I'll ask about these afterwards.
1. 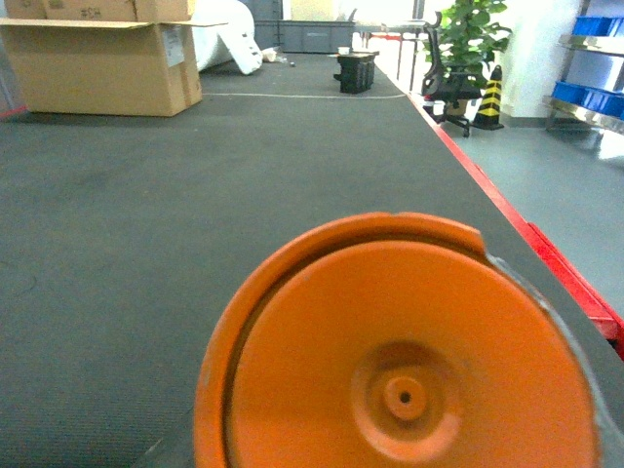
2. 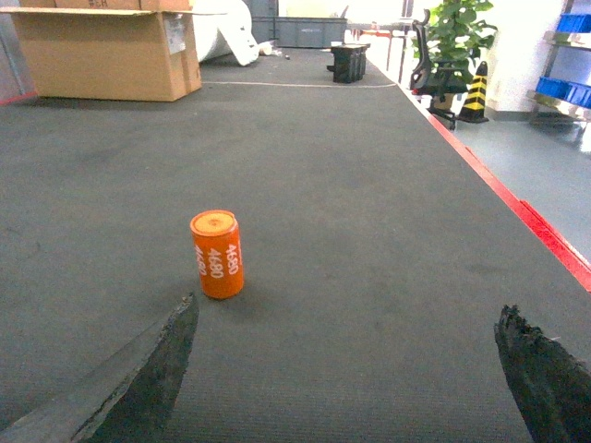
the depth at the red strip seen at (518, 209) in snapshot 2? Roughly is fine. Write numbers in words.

Fifty-eight centimetres.

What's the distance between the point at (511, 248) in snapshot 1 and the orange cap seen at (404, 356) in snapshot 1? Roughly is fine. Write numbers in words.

Fifty-five centimetres.

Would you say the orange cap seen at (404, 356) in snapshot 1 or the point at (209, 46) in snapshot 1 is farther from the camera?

The point at (209, 46) in snapshot 1.

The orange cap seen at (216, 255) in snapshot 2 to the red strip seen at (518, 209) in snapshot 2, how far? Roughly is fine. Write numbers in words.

Forty-eight centimetres.

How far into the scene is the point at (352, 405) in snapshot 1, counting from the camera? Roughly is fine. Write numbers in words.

Seven centimetres.

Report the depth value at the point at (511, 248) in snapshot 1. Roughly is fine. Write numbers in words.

Fifty-six centimetres.

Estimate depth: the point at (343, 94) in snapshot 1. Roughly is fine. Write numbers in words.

One hundred fifty-three centimetres.

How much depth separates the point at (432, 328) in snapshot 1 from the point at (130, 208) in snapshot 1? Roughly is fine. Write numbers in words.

Fifty-seven centimetres.

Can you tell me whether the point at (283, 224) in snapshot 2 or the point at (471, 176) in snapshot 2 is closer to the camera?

The point at (283, 224) in snapshot 2.

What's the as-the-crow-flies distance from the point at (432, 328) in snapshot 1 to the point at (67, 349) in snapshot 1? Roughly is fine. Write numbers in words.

Forty-two centimetres.

